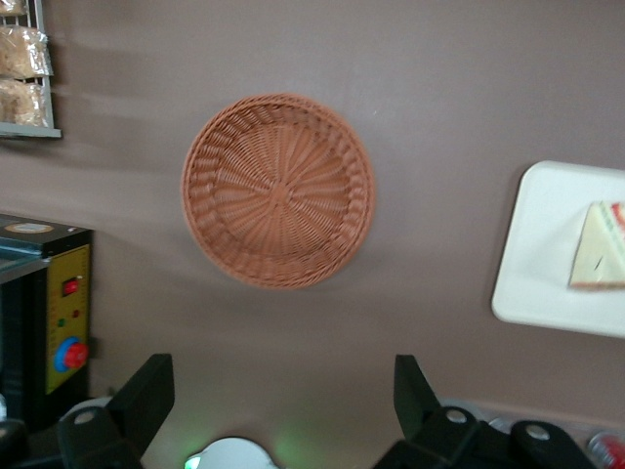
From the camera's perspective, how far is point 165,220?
643mm

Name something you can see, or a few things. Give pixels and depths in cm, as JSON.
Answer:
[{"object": "empty basket", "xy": [278, 191], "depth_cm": 61.1}, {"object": "sandwich", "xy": [601, 249], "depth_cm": 61.0}, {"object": "tray", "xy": [542, 254], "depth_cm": 61.8}]

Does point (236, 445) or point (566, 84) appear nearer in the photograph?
point (566, 84)

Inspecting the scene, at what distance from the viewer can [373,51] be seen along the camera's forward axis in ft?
1.867

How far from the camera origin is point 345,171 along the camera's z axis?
1.936 feet

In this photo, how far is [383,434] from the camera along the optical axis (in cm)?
70.8

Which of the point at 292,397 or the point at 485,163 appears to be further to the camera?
the point at 292,397

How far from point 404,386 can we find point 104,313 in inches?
27.52

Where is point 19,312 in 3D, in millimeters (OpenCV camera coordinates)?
(-425, 104, 541)

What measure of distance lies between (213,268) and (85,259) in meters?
0.215

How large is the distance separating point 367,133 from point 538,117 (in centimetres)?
26.1

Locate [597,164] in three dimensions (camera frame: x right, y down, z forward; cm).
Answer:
(43.9, -11.7, 58.5)

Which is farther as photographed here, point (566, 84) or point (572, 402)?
point (572, 402)

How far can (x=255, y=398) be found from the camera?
0.707 m

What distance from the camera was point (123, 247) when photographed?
65.8 cm

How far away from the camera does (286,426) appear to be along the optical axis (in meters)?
0.716

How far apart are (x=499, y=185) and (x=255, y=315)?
462 millimetres

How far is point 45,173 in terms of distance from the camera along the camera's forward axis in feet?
2.089
